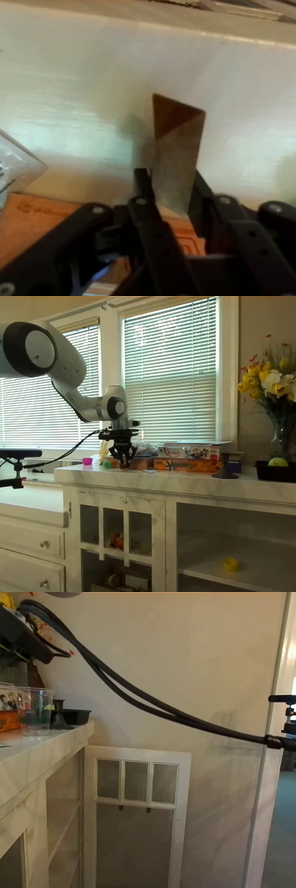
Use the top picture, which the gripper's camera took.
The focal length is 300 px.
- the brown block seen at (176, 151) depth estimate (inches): 5.4
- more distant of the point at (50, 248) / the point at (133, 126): point at (133, 126)
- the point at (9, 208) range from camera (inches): 6.6
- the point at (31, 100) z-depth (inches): 5.8
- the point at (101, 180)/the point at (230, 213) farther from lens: point at (101, 180)
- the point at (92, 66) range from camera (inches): 5.5
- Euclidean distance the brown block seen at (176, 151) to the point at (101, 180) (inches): 2.5
